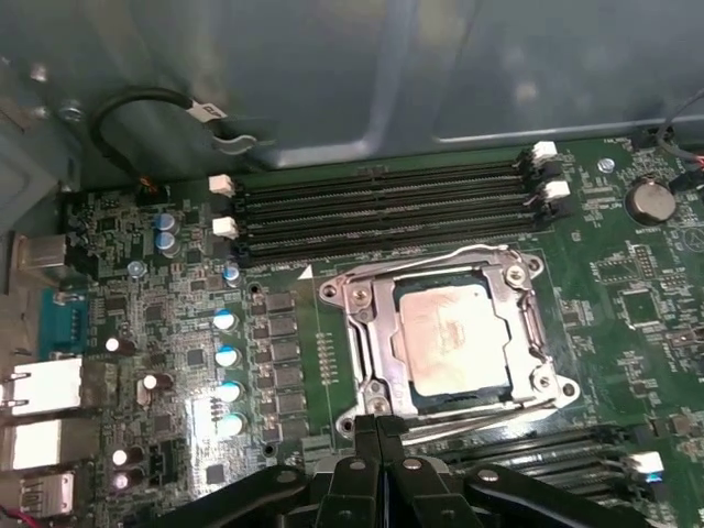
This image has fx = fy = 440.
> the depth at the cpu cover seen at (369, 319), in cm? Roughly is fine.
Around 18 centimetres
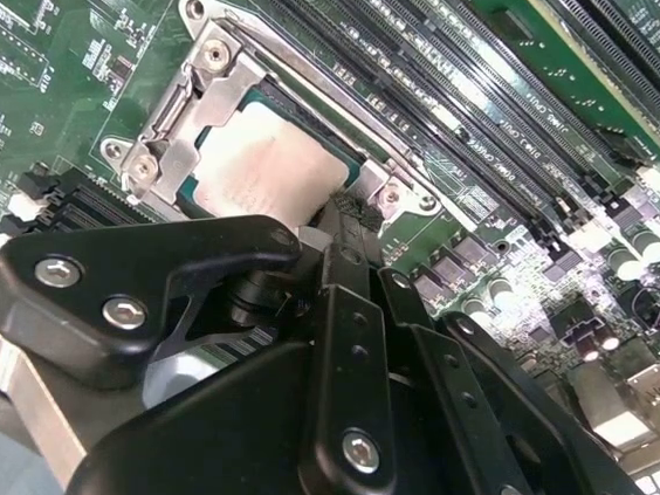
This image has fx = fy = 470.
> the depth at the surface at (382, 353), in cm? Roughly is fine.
Around 9 centimetres
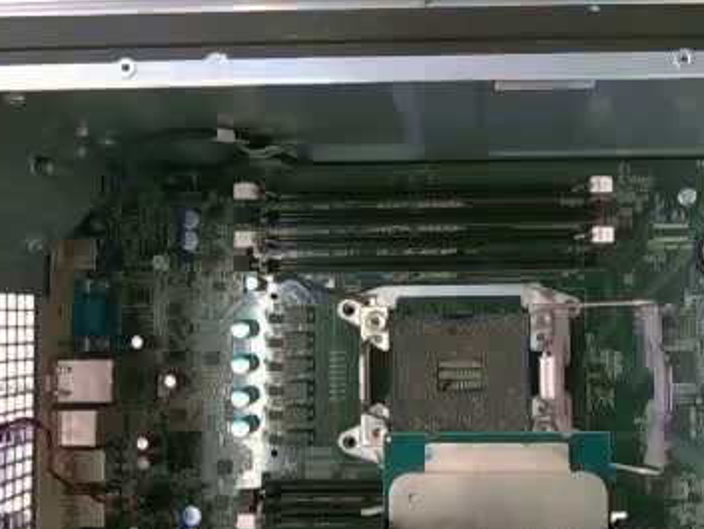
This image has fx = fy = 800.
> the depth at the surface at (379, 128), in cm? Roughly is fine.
Around 31 centimetres
